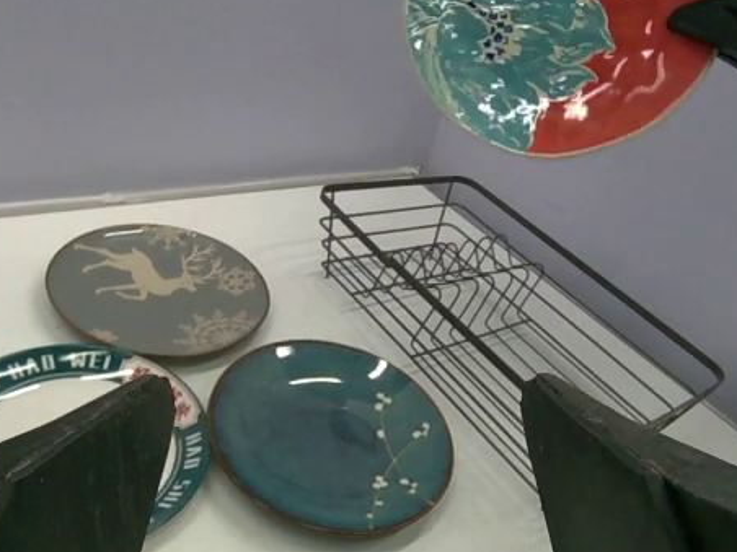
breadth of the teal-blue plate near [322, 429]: 21 centimeters.
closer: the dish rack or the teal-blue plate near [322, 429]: The teal-blue plate.
